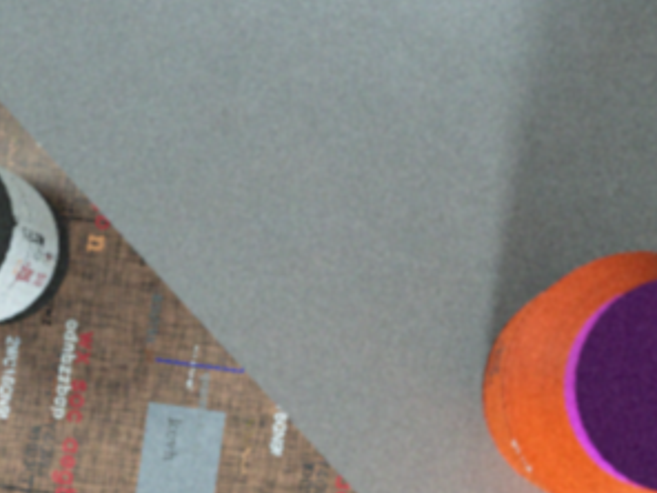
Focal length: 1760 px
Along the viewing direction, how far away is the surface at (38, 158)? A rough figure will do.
The distance from the camera to the surface at (38, 158) is 106 cm.
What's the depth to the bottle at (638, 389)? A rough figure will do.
The camera depth at the bottle at (638, 389) is 24 cm.
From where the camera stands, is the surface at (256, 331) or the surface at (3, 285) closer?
In the depth comparison of the surface at (256, 331) and the surface at (3, 285), the closer one is the surface at (256, 331).
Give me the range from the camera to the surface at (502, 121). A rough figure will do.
The surface at (502, 121) lies at roughly 36 cm from the camera.
